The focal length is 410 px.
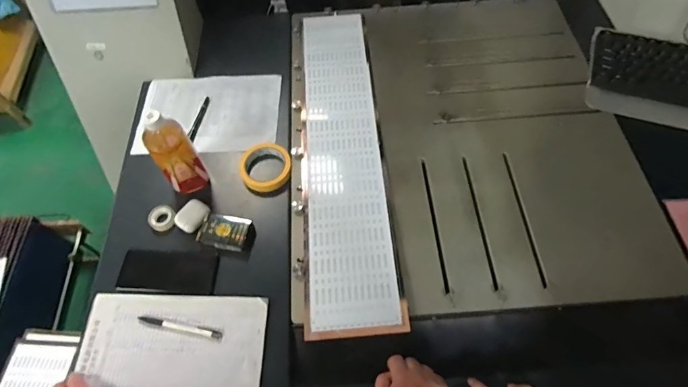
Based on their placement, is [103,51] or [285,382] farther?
[103,51]

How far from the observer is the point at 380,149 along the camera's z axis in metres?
0.794

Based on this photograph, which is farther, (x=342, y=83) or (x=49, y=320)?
(x=49, y=320)

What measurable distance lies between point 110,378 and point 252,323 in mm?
223

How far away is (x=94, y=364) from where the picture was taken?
2.055 ft

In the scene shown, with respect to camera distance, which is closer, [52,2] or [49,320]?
[52,2]

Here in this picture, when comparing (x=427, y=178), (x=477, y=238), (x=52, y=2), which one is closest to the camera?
(x=477, y=238)

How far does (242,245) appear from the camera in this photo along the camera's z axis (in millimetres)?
701

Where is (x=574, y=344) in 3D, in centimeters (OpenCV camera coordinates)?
(36.1, 23.7, 63.9)

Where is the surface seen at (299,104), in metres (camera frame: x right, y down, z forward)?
(-0.093, -0.187, 0.853)

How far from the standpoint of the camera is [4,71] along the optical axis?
191.5 cm

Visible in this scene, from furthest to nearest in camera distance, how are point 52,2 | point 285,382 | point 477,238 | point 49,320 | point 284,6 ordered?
point 49,320 > point 284,6 > point 52,2 > point 477,238 > point 285,382

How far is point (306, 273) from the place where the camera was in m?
0.672

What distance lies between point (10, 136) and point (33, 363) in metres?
1.491

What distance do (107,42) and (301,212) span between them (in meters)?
0.583

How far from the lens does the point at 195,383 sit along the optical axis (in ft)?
1.962

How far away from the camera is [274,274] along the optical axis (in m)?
0.681

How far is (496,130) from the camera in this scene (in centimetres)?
80.7

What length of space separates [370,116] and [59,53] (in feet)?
2.301

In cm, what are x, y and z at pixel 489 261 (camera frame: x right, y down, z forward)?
(23.9, 11.3, 67.1)

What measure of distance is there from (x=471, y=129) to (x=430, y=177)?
143 mm

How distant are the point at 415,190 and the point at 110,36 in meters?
0.726

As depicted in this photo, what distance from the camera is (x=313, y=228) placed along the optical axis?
2.341 ft
